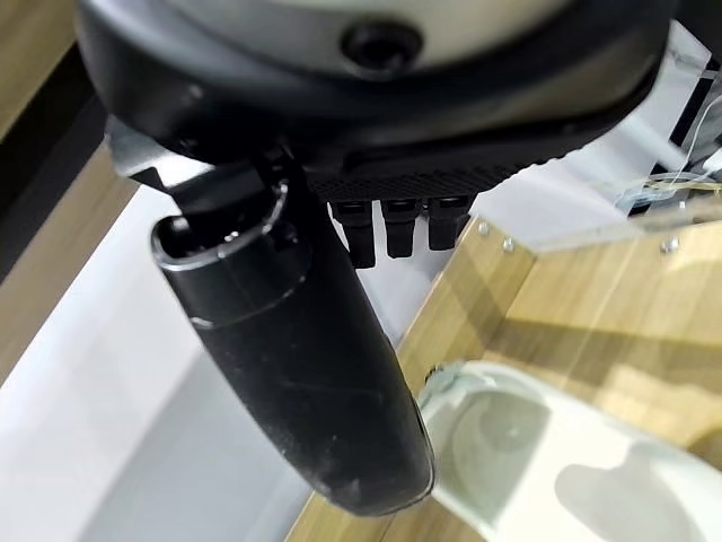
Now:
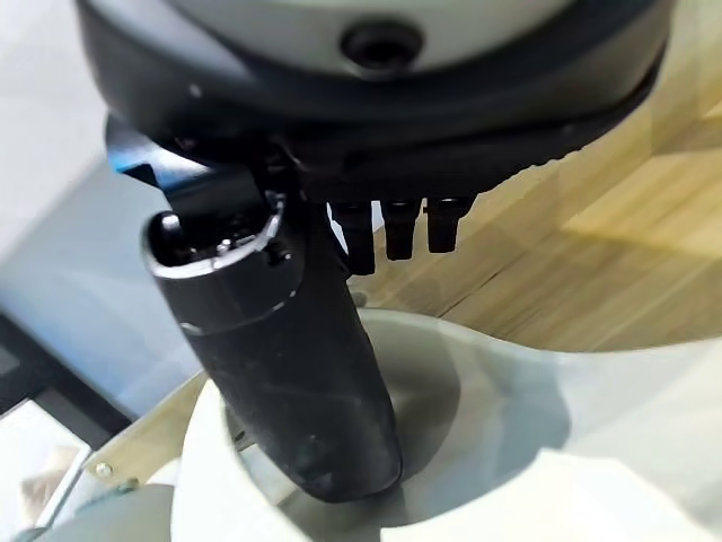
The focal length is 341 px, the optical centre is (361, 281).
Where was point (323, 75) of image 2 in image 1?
on the gripper
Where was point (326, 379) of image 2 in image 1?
on the gripper
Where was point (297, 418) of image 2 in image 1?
on the gripper
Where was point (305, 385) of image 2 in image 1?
on the gripper
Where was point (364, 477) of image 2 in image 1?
on the gripper
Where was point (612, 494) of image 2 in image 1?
out of view
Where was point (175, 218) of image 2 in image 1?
on the gripper
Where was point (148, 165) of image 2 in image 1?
on the gripper
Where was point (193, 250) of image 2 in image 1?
on the gripper
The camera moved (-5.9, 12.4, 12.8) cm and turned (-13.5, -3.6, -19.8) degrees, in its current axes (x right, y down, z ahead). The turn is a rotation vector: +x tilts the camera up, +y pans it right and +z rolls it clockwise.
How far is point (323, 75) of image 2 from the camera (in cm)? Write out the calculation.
Same point in image 1: it moves with the camera, so can't triangulate
Estimated depth ≈ 4.4 cm
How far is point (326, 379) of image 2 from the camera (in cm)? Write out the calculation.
Same point in image 1: it moves with the camera, so can't triangulate
Estimated depth ≈ 7.0 cm
